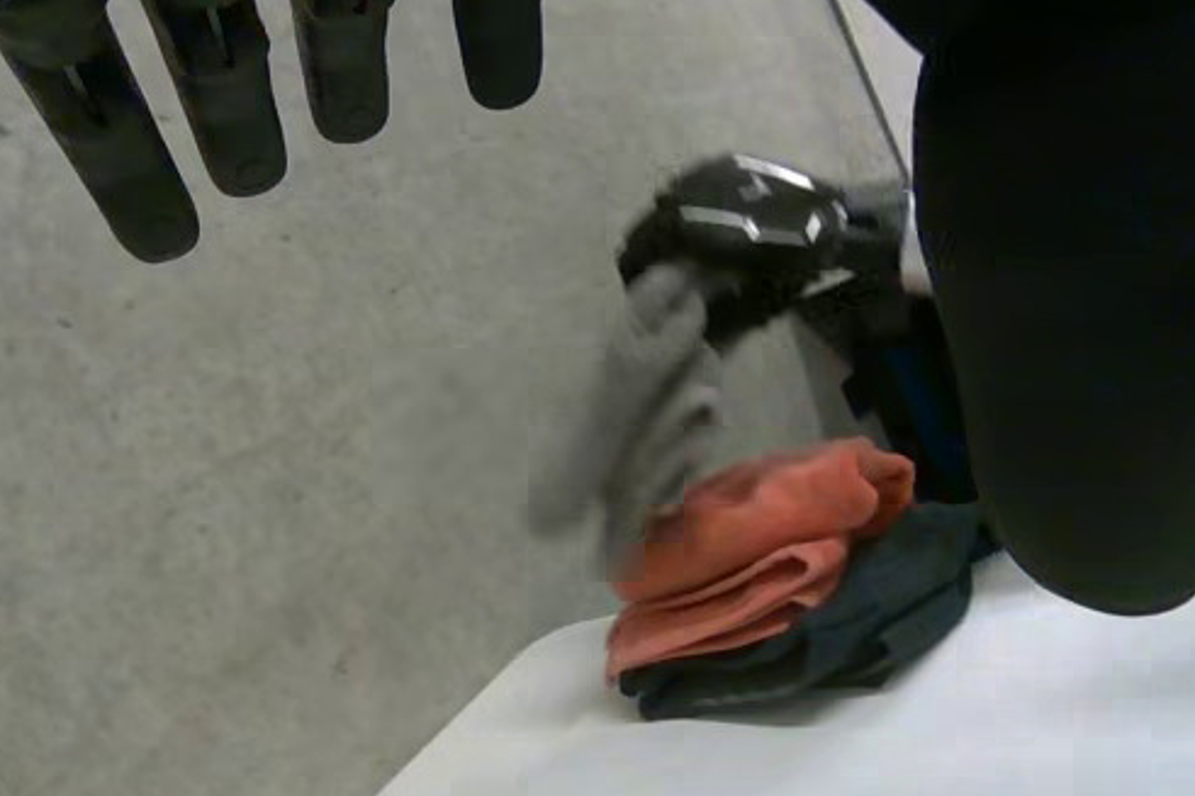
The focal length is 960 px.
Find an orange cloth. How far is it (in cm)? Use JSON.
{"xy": [731, 568], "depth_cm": 60.9}
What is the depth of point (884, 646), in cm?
54.8
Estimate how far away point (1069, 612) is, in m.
0.55
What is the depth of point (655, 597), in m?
0.66
